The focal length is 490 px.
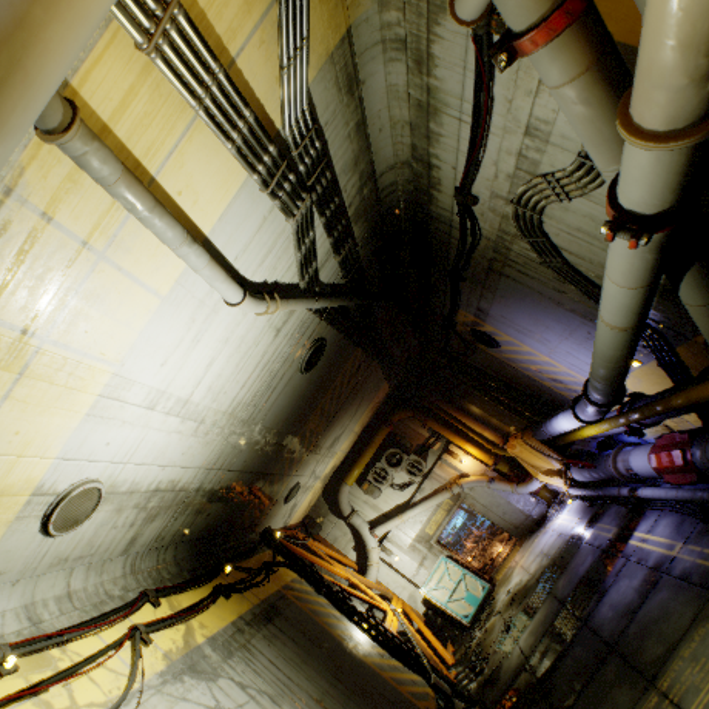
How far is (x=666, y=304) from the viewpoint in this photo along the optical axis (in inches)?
297

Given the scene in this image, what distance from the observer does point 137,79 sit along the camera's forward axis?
12.1ft

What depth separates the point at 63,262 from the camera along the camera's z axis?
385cm

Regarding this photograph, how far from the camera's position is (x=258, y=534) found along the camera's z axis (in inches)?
545

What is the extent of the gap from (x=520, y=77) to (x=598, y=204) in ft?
6.21

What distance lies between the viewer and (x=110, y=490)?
20.0 feet

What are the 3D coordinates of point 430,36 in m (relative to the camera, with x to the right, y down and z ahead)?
(0.77, -3.36, 5.75)

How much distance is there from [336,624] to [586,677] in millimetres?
5637

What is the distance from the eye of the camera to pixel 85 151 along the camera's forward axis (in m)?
3.28

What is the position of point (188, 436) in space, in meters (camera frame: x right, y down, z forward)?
(-2.56, 1.28, 7.25)

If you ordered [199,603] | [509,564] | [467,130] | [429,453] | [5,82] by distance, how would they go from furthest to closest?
[429,453] → [509,564] → [199,603] → [467,130] → [5,82]

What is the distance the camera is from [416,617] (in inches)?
681

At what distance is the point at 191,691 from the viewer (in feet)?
20.2

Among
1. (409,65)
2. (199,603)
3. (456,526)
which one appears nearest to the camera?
(409,65)

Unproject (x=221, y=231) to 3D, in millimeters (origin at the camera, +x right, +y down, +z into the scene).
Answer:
(-1492, -1323, 5446)

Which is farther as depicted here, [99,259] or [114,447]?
[114,447]

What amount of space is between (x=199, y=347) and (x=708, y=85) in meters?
5.23

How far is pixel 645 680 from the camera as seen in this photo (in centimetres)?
696

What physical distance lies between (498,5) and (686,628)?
781 centimetres

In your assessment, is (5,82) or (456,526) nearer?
(5,82)

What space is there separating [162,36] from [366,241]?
19.6 ft

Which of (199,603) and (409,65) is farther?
(199,603)

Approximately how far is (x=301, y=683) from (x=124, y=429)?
579cm
